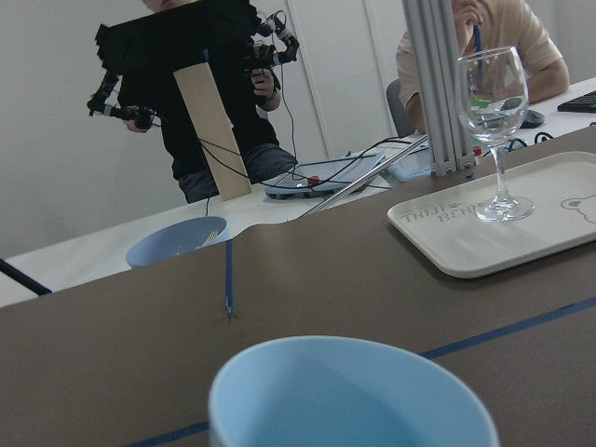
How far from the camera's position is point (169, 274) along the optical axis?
0.654 meters

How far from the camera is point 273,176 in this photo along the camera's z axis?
1475 mm

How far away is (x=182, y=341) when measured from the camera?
1.580 ft

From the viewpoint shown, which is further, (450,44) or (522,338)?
(450,44)

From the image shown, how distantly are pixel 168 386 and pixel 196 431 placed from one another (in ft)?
0.249

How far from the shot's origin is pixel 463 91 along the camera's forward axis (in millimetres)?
497

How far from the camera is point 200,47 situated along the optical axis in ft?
3.822

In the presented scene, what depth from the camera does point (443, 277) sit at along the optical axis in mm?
460

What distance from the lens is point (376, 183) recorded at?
1042mm

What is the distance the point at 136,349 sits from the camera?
19.33 inches

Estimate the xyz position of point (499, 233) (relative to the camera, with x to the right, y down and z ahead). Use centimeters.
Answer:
(23.6, 0.8, 50.8)

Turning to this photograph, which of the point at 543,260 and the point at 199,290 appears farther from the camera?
the point at 199,290

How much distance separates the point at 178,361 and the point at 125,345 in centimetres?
9.8

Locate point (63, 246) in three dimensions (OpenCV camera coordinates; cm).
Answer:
(-71.6, 6.2, 132.0)

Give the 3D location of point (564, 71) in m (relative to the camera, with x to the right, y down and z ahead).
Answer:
(0.846, -0.492, 1.369)

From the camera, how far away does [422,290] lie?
450mm

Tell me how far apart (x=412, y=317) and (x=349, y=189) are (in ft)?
1.992

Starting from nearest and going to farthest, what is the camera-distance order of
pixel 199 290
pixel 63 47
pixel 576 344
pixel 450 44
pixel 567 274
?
pixel 576 344 < pixel 567 274 < pixel 199 290 < pixel 450 44 < pixel 63 47

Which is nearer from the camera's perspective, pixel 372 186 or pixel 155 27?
pixel 372 186

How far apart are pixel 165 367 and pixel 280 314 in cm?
13.1

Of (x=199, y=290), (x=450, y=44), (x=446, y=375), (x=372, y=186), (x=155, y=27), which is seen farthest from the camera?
(x=155, y=27)

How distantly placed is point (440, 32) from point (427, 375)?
60.0cm

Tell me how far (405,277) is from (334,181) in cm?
64.3
